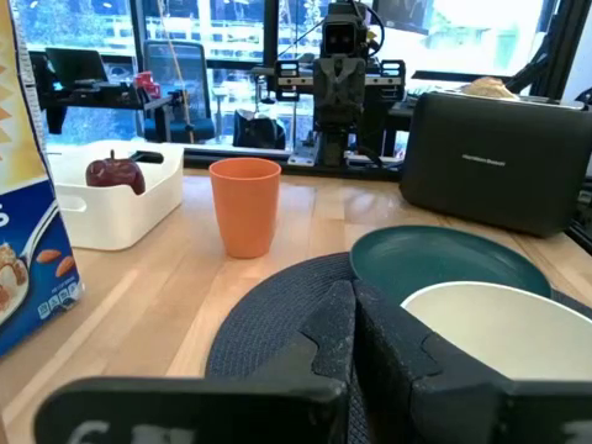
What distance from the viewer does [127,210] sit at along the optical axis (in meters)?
0.46

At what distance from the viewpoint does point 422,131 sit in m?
0.58

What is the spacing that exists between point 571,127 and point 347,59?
11.67 inches

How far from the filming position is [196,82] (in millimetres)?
3241

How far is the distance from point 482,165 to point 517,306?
0.30 meters

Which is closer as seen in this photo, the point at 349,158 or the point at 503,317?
the point at 503,317

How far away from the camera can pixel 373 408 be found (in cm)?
8.1

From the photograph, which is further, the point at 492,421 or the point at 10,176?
the point at 10,176

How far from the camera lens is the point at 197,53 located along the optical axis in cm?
325.0

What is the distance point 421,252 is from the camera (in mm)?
465

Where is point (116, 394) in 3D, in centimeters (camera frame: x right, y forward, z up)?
(-1.6, 3.6, -1.5)

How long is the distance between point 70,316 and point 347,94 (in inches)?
16.32

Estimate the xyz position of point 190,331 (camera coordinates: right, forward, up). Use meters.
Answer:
(-0.092, 0.352, -0.096)

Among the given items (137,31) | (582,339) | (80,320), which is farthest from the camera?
(137,31)

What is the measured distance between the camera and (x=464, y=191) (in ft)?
1.87

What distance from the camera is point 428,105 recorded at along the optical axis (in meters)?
0.56

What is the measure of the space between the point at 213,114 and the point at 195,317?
336.6 centimetres

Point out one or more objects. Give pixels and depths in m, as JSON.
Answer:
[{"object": "bagel", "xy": [487, 86], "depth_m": 0.552}]
